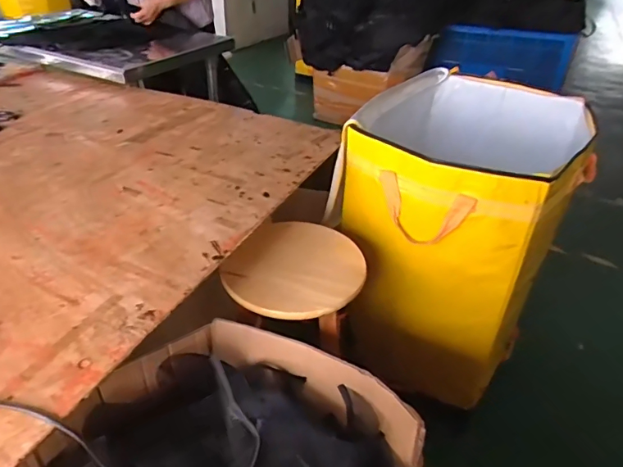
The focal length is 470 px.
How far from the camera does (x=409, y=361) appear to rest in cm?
124.5

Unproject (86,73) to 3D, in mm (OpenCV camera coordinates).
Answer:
(-697, -496, 1442)

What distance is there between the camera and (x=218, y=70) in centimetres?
174.1

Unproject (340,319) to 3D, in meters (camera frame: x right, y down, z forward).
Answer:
(0.070, 0.207, 1.128)

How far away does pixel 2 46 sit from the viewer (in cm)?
155.1

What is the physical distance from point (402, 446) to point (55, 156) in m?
0.853

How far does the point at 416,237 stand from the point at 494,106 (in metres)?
0.630

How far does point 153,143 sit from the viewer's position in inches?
40.18

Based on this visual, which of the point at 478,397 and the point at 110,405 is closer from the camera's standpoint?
the point at 110,405

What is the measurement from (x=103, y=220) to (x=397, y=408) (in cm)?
55.4

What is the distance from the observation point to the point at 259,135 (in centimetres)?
109.7

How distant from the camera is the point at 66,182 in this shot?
2.847ft

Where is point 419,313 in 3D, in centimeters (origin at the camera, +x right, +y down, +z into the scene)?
(26.5, 19.6, 114.4)

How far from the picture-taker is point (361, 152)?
3.476 feet

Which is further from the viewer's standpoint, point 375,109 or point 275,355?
point 375,109

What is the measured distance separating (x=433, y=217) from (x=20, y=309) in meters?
0.752

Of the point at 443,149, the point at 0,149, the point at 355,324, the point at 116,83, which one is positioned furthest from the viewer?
the point at 443,149

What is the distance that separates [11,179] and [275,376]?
0.604 m

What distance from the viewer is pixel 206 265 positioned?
694mm

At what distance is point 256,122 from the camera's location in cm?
117.4

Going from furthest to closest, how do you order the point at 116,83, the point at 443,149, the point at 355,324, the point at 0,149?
the point at 443,149
the point at 116,83
the point at 355,324
the point at 0,149

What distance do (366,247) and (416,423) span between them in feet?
1.820

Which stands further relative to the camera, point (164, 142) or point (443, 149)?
point (443, 149)
